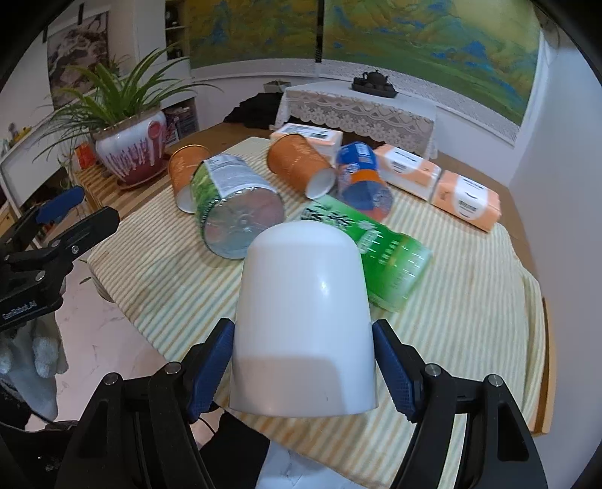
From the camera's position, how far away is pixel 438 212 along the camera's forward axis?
0.320 metres

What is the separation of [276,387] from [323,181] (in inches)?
10.68

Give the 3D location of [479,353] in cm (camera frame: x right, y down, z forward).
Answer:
(18.5, 9.7, 17.4)

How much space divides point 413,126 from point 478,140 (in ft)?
2.859

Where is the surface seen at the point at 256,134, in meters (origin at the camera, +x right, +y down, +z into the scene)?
(-0.285, -0.784, 1.273)

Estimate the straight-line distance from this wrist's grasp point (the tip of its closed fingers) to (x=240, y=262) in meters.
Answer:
0.137

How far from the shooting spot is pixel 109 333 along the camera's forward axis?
2.709ft

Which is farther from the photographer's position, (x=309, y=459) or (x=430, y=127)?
(x=430, y=127)

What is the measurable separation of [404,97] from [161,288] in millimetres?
1498

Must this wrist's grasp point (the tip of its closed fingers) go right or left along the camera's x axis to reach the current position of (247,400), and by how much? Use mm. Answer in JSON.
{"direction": "left", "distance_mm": 24}

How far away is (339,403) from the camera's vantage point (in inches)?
3.03

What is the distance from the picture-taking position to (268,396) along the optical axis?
79mm

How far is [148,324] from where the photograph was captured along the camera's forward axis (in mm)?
190

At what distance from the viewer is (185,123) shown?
2013mm

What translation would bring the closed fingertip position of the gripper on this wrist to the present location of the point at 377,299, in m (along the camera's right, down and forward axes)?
(0.063, -0.003, 0.061)

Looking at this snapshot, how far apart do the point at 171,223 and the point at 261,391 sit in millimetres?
280

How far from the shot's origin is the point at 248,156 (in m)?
0.403

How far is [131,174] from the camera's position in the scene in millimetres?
352

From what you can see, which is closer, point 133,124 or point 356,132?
point 133,124

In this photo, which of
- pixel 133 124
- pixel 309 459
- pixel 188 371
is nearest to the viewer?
pixel 188 371

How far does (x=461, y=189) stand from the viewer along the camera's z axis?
0.939ft

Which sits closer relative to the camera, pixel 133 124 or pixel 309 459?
pixel 309 459

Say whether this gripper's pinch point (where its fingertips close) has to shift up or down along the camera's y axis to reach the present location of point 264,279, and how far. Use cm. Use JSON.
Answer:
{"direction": "up", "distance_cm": 2.8}

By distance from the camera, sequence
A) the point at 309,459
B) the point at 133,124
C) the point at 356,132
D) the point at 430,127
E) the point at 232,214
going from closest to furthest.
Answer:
1. the point at 309,459
2. the point at 232,214
3. the point at 133,124
4. the point at 430,127
5. the point at 356,132

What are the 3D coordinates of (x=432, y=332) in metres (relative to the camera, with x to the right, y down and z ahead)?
(0.128, 0.071, 0.195)

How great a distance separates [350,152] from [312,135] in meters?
0.112

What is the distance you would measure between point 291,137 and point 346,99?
2.614 feet
